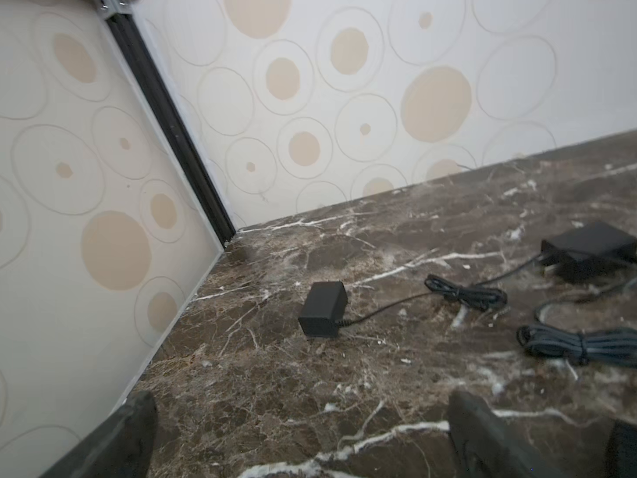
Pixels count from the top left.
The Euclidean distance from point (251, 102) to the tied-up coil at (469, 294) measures 44cm.
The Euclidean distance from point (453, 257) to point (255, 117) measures 39cm.
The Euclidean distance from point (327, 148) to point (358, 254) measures 23cm.
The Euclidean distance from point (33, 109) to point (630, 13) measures 75cm.
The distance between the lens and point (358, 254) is 38cm.
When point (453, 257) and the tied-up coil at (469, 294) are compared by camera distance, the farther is point (453, 257).
